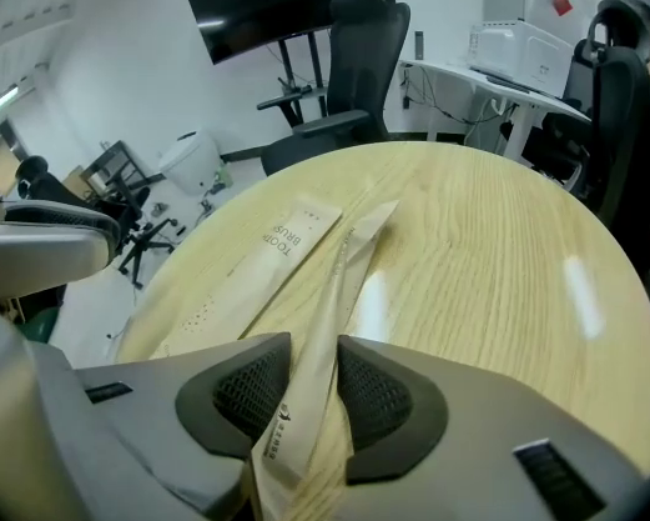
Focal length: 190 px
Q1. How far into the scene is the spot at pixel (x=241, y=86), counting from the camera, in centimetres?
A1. Approximately 153.4 centimetres.

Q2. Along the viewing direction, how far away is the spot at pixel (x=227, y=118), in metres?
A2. Approximately 1.856 metres.

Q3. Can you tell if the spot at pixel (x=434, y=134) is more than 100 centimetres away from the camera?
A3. Yes.

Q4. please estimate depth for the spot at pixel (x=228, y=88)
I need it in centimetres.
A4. Approximately 153.0 centimetres.

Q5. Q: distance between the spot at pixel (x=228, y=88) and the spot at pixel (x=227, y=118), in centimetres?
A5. Approximately 40.2 centimetres.

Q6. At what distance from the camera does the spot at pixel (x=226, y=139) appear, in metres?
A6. Approximately 2.118 metres.

